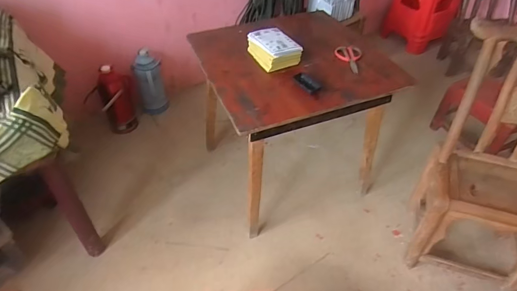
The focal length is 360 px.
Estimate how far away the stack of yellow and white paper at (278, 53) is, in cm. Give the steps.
Opposite edges: (247, 50), (303, 50)
Actual size parallel to the image plane ≈ 21.6 cm
Size in pixels = 303 − 247 = 56 px
Depth = focal length × actual size ÷ size in pixels = 360 × 21.6 ÷ 56 = 138.9 cm
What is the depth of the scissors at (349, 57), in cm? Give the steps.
Opposite edges: (334, 49), (358, 72)
Actual size parallel to the image plane ≈ 12.5 cm
Size in pixels = √((358 − 334)² + (72 − 49)²) = 33 px
Depth = focal length × actual size ÷ size in pixels = 360 × 12.5 ÷ 33 = 136.4 cm
